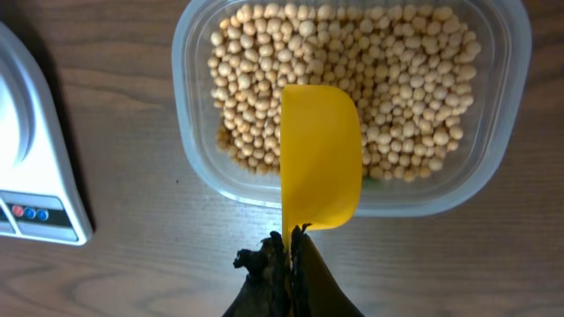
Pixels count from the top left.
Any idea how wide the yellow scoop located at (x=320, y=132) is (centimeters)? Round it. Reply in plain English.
Measured across, the yellow scoop located at (x=320, y=132) comes to 3 cm.
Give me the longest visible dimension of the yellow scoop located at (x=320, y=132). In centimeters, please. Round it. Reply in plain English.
The longest measurement of the yellow scoop located at (x=320, y=132) is around 6 cm.
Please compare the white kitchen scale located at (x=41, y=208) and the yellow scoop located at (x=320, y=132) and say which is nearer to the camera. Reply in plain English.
Depth-wise, of the white kitchen scale located at (x=41, y=208) and the yellow scoop located at (x=320, y=132), the nearer is the yellow scoop.
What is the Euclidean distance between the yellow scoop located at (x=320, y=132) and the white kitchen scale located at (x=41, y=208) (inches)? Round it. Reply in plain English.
The 3D distance between the yellow scoop located at (x=320, y=132) and the white kitchen scale located at (x=41, y=208) comes to 11 in.
